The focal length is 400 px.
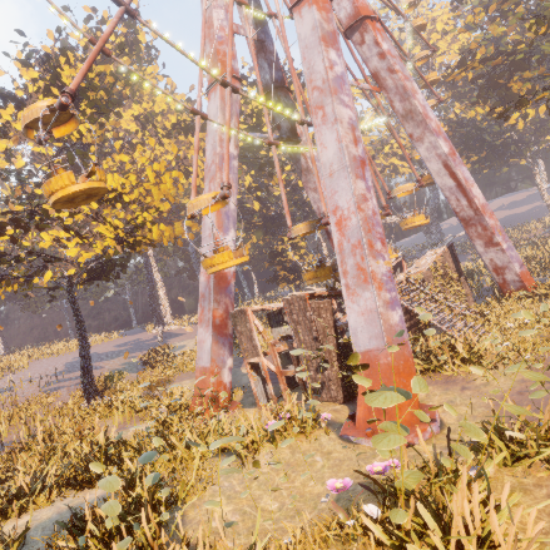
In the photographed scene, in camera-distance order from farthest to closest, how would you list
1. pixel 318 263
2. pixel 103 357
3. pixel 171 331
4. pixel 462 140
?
pixel 462 140 > pixel 171 331 > pixel 103 357 > pixel 318 263

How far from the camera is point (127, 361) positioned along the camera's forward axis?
3231 centimetres

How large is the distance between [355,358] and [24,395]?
27317mm

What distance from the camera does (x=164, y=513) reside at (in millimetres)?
8398

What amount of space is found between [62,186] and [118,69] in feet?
56.2

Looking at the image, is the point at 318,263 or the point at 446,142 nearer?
the point at 318,263

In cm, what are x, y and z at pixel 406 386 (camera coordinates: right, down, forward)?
(341, 294, 1123)

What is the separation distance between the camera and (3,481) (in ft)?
45.4

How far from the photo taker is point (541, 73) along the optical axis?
32.1 m

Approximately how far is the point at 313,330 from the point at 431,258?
35.4 ft

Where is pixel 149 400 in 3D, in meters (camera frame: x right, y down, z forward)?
(-6.24, 6.14, 19.29)

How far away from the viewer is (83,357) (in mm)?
21638

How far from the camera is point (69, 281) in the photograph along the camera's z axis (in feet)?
71.6

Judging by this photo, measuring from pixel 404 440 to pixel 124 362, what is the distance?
99.9 ft

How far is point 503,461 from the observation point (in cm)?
822

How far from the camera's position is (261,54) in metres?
22.9

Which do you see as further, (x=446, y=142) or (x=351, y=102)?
(x=446, y=142)

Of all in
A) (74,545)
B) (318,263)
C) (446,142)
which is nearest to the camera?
(74,545)

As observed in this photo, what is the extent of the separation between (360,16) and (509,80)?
21643mm

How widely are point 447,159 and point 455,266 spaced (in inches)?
260

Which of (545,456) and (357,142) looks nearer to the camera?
(545,456)

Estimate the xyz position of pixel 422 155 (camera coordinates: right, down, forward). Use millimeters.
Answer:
(7286, -6036, 21043)

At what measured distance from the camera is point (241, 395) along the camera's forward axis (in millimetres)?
18407
